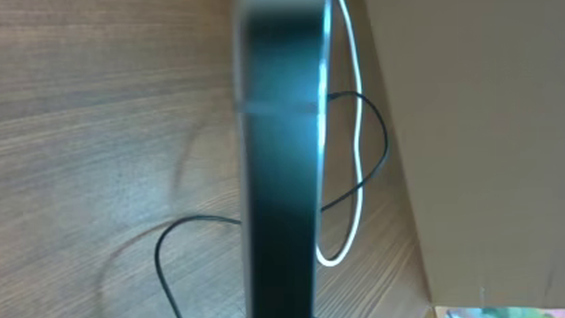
From where the picture was taken, the spot at pixel (306, 60) is about 5 centimetres away.
From where the picture was taken, the spot at pixel (405, 283) is about 84 centimetres away.
From where the picture was taken, the spot at pixel (41, 78) is about 34 centimetres away.
From where the picture was taken, the spot at pixel (397, 222) is about 85 centimetres away.
From where the picture was taken, the spot at pixel (557, 182) is about 75 centimetres away.
From where the picture was taken, the spot at pixel (82, 53) is about 37 centimetres away.
